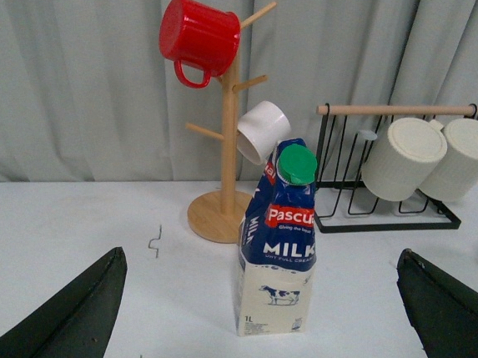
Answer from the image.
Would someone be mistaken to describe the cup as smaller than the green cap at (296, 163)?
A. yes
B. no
A
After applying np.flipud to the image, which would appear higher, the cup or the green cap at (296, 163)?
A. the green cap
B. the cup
A
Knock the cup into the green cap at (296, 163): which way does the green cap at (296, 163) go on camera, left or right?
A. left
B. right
B
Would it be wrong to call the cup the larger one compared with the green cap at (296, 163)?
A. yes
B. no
B
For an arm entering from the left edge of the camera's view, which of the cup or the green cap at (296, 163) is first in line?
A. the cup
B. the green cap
A
